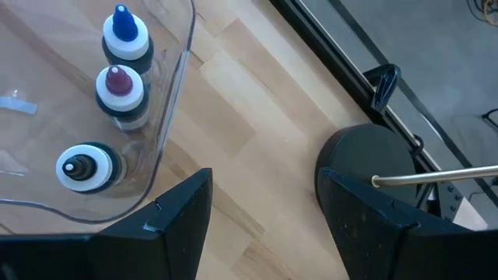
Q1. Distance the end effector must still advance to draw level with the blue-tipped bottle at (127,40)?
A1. 7.7 centimetres.

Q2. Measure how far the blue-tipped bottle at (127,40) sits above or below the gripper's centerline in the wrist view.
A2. Up: 5.9 centimetres.

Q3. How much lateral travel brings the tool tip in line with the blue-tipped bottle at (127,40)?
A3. Left: 8.8 centimetres.

